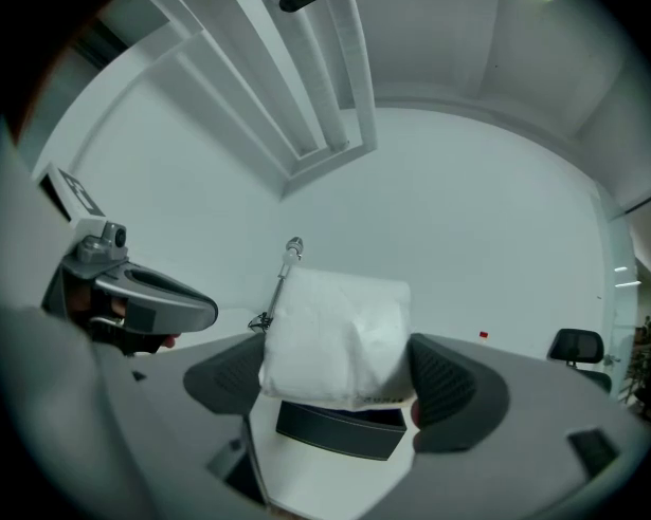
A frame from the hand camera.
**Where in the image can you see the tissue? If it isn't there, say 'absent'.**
x=336, y=329

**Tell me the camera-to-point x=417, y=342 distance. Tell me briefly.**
Roughly 7.3 cm from the viewpoint.

